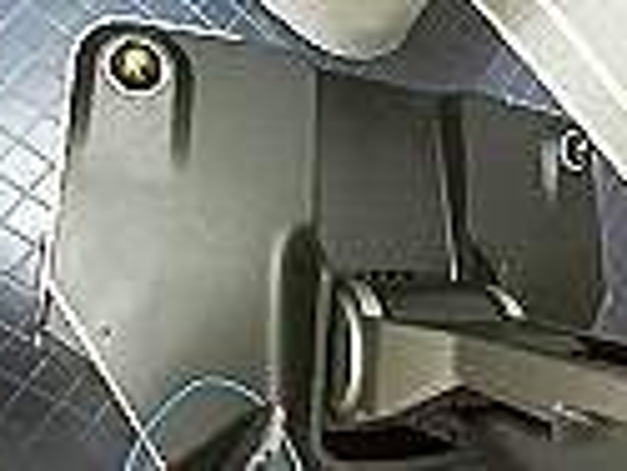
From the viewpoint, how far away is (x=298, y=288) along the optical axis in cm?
41.7

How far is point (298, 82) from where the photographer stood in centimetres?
47.8

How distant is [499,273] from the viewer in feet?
1.576

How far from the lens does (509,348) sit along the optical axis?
0.773ft

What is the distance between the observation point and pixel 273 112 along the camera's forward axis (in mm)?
463

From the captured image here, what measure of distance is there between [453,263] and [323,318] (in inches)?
8.45

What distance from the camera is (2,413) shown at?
24.11 inches

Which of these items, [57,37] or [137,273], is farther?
[57,37]

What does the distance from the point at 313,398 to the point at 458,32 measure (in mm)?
810

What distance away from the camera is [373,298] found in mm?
372

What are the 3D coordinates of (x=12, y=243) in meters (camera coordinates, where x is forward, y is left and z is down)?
(0.637, 0.412, 0.011)

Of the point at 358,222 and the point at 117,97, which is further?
the point at 358,222

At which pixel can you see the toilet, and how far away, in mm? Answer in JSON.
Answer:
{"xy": [338, 22], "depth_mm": 735}

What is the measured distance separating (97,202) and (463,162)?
398 millimetres

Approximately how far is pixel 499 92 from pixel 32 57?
0.829 m

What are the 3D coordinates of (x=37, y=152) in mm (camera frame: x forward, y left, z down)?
(653, 386, -116)

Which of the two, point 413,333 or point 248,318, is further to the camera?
point 248,318

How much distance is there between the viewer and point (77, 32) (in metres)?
0.672
